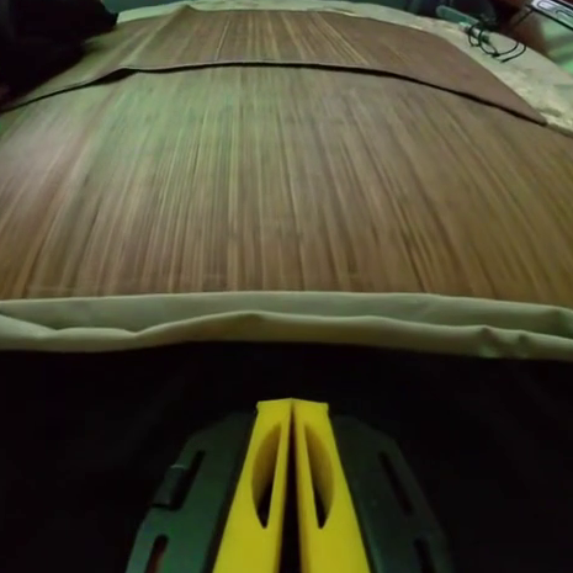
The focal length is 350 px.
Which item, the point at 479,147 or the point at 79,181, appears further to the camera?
the point at 479,147

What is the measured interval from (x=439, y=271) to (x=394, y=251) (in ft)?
0.15

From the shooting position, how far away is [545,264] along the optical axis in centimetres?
35.4

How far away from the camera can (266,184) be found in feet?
1.24

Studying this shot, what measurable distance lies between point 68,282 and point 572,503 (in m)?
0.44

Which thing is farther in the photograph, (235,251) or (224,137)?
(224,137)

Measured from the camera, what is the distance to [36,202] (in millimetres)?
361

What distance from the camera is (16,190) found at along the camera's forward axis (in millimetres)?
383

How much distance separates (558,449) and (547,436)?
0.01 m

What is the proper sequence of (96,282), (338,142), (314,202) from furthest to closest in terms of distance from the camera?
(338,142), (314,202), (96,282)

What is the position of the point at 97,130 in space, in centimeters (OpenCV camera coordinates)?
(-26.4, -24.8, 46.3)

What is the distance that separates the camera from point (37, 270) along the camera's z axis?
0.29 m

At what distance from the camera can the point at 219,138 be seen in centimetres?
43.8

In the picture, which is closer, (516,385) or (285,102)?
(516,385)

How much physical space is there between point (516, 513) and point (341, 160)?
39.7 centimetres

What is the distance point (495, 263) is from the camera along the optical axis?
1.110 ft

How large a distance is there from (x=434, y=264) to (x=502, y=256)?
9.6 centimetres

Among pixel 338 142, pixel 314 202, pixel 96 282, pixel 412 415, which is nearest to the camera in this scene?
pixel 412 415

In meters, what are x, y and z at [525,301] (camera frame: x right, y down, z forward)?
(0.239, -0.002, 0.310)

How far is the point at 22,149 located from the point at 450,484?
2.223 ft

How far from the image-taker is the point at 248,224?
33.6cm

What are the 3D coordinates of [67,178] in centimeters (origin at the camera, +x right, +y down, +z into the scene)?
(-26.1, -15.3, 38.7)

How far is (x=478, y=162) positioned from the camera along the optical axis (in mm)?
477
